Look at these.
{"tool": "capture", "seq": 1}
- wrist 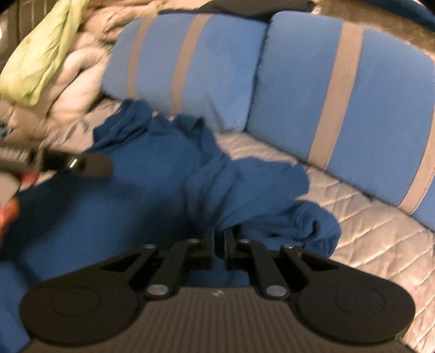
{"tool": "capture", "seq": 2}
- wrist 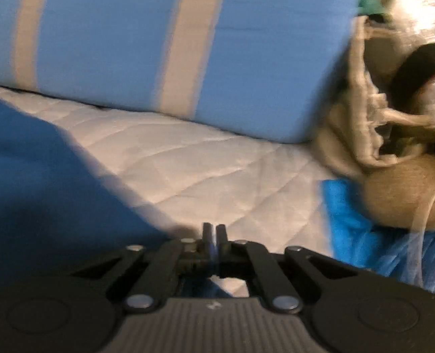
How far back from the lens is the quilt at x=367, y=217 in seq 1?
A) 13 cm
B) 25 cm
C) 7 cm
B) 25 cm
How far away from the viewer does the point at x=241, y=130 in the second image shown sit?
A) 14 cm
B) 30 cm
B) 30 cm
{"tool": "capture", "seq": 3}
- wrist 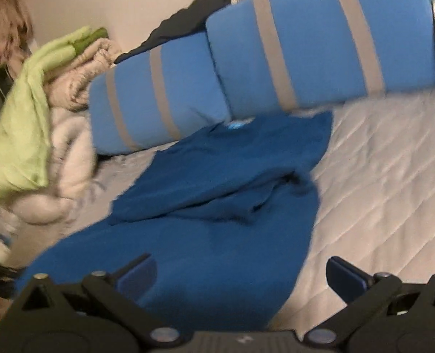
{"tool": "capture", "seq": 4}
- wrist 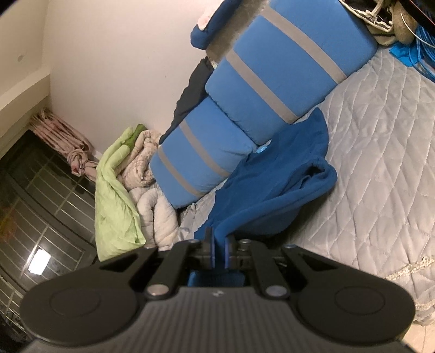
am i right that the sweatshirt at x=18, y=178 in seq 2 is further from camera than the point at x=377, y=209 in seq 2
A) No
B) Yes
A) No
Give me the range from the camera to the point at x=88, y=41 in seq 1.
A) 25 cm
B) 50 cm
B) 50 cm
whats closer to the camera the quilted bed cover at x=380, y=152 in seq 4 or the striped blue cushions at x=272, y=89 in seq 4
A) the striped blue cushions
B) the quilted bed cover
B) the quilted bed cover
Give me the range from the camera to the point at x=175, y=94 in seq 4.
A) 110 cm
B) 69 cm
A) 110 cm
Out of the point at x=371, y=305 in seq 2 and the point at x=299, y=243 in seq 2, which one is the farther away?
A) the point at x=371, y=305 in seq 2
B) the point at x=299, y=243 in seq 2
B) the point at x=299, y=243 in seq 2
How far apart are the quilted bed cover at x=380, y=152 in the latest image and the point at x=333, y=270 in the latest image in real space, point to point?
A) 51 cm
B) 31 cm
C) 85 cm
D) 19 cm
B) 31 cm
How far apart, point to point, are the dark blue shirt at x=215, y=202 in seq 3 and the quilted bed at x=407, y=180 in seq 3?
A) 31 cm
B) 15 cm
A) 31 cm
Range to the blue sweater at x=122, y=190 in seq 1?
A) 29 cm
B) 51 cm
A) 29 cm
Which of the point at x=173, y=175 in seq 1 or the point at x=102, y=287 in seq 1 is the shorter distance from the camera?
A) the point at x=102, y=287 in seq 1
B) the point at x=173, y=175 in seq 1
A) the point at x=102, y=287 in seq 1
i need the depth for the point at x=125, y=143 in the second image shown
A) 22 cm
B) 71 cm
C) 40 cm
A) 22 cm
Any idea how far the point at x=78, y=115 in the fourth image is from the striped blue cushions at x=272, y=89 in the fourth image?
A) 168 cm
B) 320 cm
A) 168 cm
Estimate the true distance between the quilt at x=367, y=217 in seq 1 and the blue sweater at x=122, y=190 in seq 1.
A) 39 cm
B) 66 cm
A) 39 cm
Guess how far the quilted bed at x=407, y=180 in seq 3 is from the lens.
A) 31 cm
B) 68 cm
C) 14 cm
A) 31 cm
